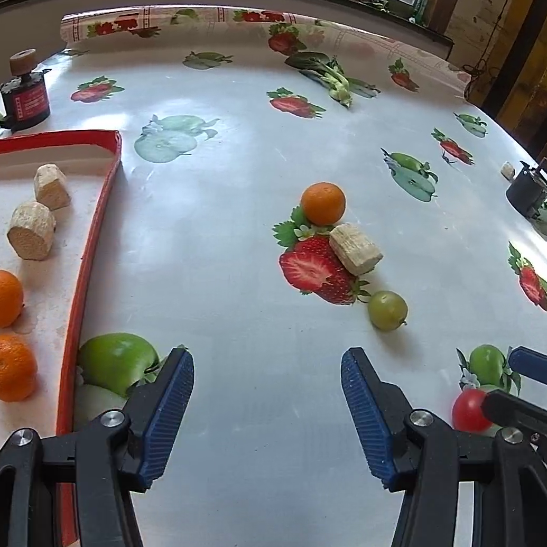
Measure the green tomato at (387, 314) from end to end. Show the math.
Real size ≈ 2.6 cm
Edge pixels: (387, 290), (387, 330)
Apparent size = 330 - 290 = 40 px
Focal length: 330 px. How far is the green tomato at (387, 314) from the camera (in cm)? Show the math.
Distance = focal length · real size / apparent size = 330 · 2.6 / 40 = 21.4 cm
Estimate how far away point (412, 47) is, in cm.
52.4
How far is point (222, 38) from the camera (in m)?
0.463
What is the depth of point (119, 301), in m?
0.187
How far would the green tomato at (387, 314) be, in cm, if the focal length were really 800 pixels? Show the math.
Distance = focal length · real size / apparent size = 800 · 2.6 / 40 = 52.0 cm
